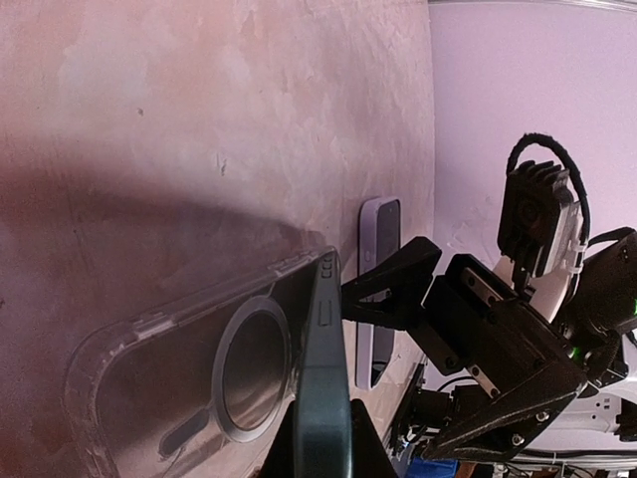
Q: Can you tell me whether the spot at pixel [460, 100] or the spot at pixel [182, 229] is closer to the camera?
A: The spot at pixel [182, 229]
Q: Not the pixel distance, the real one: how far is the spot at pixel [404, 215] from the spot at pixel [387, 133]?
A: Approx. 106 mm
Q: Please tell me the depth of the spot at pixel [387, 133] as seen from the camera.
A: Approx. 296 mm
